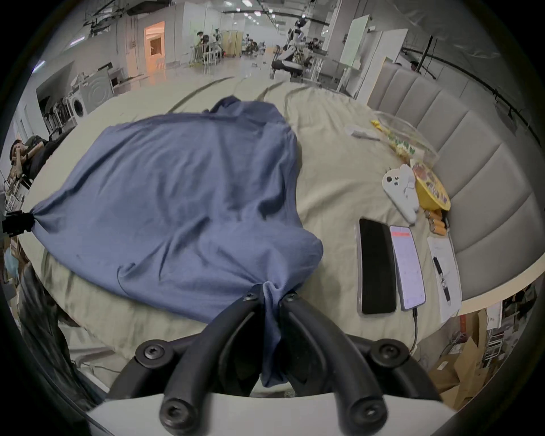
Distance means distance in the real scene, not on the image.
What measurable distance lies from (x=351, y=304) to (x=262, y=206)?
7.63 inches

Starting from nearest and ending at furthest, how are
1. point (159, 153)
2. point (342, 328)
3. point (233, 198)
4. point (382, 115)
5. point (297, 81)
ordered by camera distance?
point (342, 328)
point (233, 198)
point (159, 153)
point (382, 115)
point (297, 81)

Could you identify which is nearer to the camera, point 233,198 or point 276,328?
point 276,328

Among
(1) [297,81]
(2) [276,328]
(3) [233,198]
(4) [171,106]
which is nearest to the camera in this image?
(2) [276,328]

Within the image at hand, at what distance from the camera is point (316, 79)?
278.8 cm

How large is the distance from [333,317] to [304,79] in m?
4.079

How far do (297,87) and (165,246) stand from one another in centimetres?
89.6

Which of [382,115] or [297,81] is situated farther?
[297,81]

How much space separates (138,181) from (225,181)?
0.177m

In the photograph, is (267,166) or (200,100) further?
(200,100)

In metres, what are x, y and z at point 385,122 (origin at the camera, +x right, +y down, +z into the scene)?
(0.354, -0.301, 0.365)

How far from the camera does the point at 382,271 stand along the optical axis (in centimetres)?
21.4

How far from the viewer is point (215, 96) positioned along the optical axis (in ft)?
1.494

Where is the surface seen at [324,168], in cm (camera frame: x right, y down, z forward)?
(10.9, -10.5, 31.8)

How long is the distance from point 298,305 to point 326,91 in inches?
41.05

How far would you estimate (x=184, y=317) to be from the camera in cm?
14.6

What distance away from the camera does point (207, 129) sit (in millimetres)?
334

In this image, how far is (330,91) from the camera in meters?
0.737

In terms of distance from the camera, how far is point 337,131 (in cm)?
42.3

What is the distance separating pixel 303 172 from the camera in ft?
0.985

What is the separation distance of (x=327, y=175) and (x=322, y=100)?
0.544 m

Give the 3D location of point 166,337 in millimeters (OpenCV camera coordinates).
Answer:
(-129, 145, 132)

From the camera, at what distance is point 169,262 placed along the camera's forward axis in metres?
0.175
